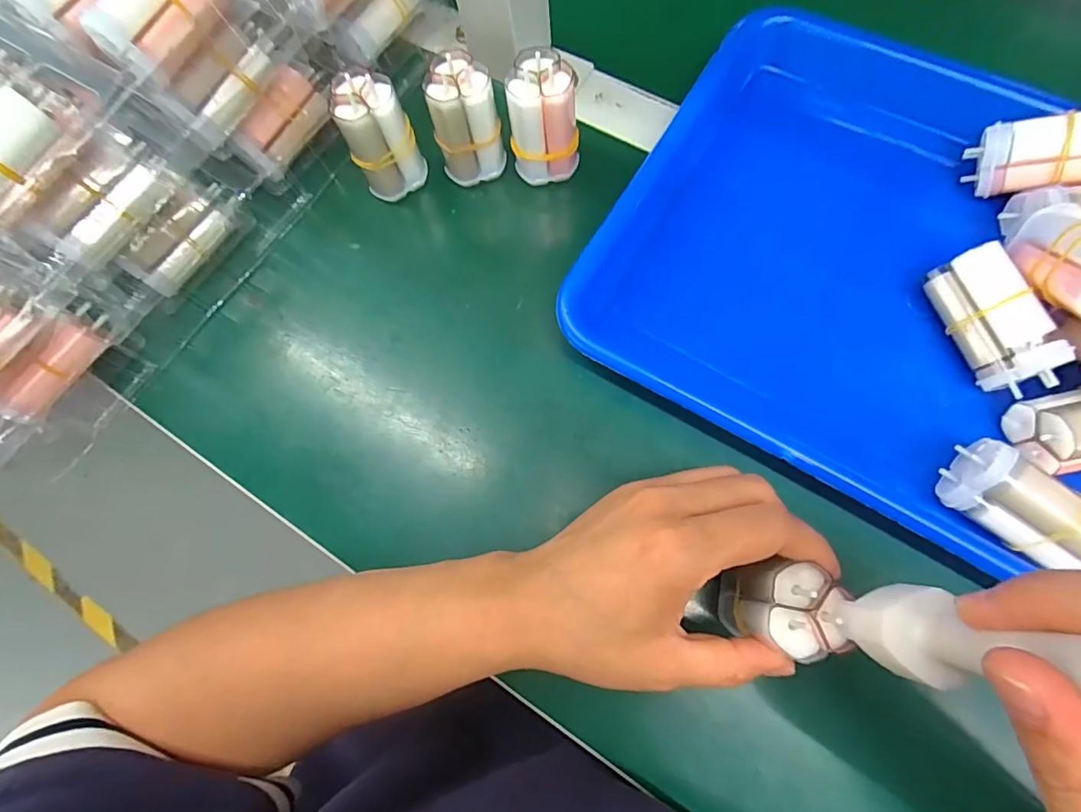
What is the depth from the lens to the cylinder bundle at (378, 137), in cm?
30.0
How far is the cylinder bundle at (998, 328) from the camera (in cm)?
25.5
